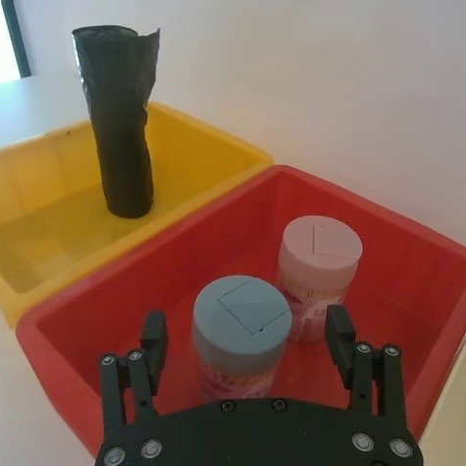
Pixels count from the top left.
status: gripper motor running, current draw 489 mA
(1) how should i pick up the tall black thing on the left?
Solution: grip it gently around the middle and lift it straight up, since its wrapping looks loose and crinkly.
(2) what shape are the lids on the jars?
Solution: they're round, like short cylinders with flat tops.
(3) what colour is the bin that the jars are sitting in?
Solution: it's red
(4) Does the pink-lidded jar at 319,273 have a width larger than 9 cm? Answer yes or no.
Solution: no
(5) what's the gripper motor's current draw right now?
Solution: the gripper motor is drawing 489 mA.
